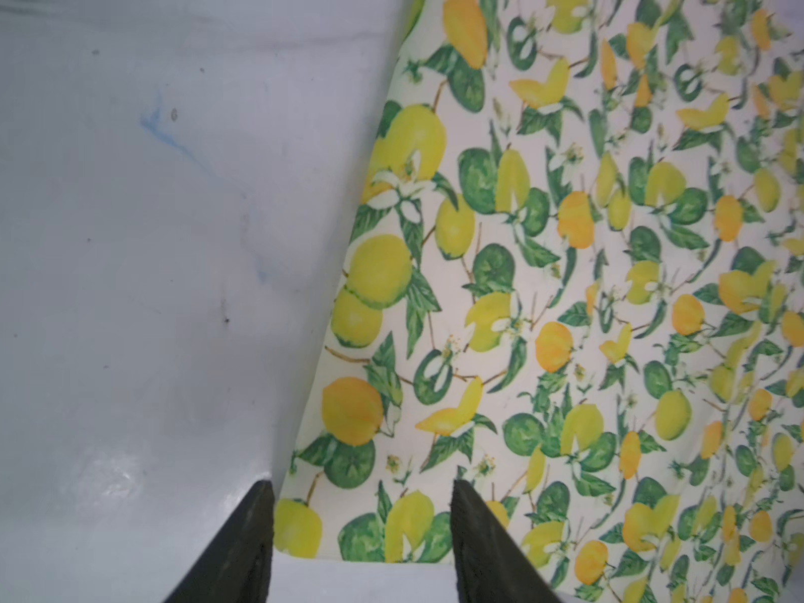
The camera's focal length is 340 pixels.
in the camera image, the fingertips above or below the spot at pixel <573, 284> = below
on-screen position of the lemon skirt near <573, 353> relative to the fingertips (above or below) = above
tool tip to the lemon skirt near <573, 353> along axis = 3 inches
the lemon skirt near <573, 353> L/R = right
